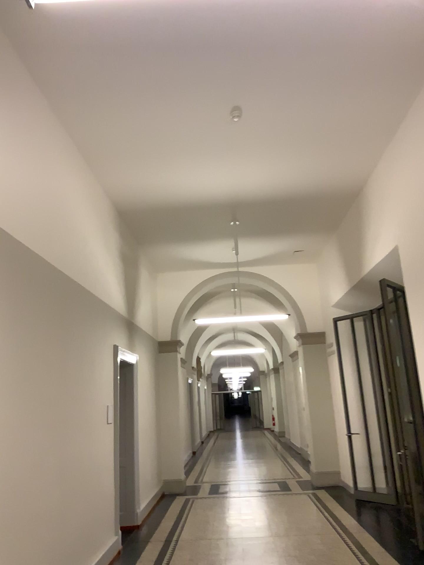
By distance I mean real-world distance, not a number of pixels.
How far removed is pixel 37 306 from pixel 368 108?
12.2 feet

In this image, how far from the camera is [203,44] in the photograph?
3.78m

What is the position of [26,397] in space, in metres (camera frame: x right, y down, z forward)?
(-1.36, 0.89, 3.47)

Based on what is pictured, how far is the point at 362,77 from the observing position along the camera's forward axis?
430 centimetres

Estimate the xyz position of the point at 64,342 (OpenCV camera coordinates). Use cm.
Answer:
(-136, 61, 436)

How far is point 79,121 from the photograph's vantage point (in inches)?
185

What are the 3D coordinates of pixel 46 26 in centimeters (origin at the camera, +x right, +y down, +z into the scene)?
(-124, -188, 354)

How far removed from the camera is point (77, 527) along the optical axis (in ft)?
14.4

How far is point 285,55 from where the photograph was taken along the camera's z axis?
3.95 metres

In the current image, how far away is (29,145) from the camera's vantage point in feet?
12.5

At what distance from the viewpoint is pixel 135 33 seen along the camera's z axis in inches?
143

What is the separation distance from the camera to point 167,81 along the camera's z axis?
4195 millimetres

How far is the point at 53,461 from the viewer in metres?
3.91

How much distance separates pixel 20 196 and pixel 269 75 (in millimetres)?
2388

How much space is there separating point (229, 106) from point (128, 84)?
1.02 meters
